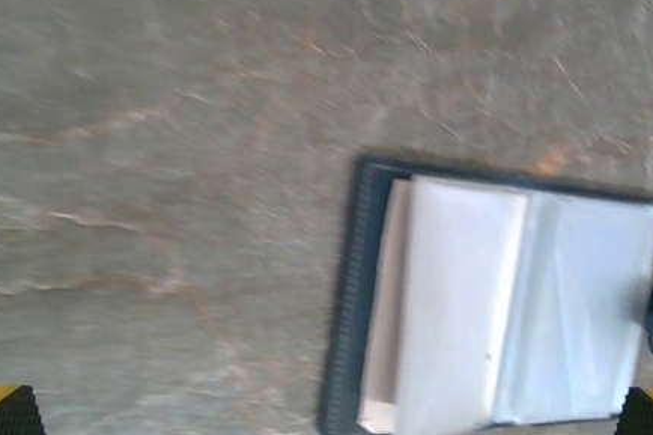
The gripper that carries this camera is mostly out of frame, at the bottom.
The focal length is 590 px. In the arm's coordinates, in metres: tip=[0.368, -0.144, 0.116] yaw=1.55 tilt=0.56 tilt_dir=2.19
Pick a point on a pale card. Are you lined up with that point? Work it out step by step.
Pale card: pixel (456, 300)
Spot straight below the gripper: (182, 271)
Gap right in the image ~ 0.099 m
Gap up in the image ~ -0.021 m
Image right, in the arm's axes = (cos(yaw), sin(yaw)) = (cos(1.55), sin(1.55)) = (0.021, 1.000)
Image up, in the arm's axes = (-sin(yaw), cos(yaw)) = (-1.000, 0.021)
Move = gap right * image right + gap up * image up = 0.099 * (0.021, 1.000) + (-0.021) * (-1.000, 0.021) = (0.023, 0.099) m
Target = tip + move = (0.368, -0.144) + (0.023, 0.099) = (0.391, -0.045) m
Length of the move = sqrt(0.023**2 + 0.099**2) = 0.102 m
Lined up (within 0.02 m)? 0.102 >= 0.02, so no
